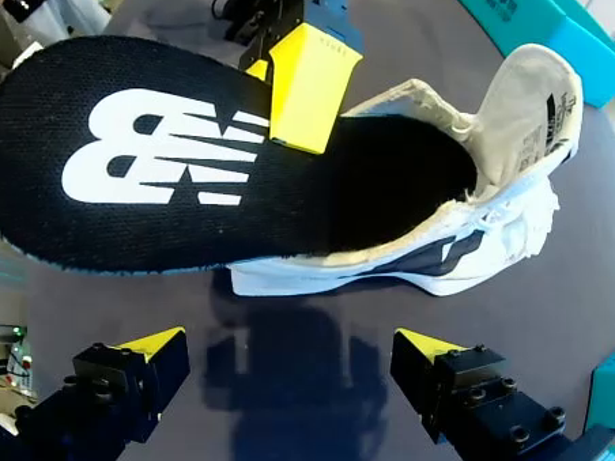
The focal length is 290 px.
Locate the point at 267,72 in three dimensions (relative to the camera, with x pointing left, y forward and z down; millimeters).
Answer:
(13, 87, -54)

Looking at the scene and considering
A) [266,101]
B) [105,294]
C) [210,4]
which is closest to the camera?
[266,101]

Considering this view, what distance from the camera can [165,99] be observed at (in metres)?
0.059

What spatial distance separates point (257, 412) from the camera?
18.2cm

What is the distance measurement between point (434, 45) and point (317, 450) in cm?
46.0

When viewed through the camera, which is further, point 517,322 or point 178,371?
point 517,322

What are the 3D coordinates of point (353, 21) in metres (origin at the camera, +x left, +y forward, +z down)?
(-0.064, 0.301, -0.275)

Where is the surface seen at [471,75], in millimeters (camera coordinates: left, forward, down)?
(-211, 282, -195)

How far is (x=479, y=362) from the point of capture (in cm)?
6.5

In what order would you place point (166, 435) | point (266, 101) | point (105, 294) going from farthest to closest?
point (105, 294) > point (166, 435) > point (266, 101)

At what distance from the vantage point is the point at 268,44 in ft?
0.285

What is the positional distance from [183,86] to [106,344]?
0.764 ft

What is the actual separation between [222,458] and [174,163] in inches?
9.00

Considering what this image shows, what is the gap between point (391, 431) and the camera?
17.8cm

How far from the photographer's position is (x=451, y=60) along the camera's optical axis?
0.287m

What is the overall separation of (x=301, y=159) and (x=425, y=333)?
17.9 centimetres

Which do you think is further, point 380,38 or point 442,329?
point 380,38

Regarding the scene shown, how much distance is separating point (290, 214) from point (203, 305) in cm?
15.2

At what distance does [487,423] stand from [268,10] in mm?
164

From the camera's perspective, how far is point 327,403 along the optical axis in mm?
186

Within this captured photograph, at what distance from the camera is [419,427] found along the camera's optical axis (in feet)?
0.587

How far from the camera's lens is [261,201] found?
0.080 meters
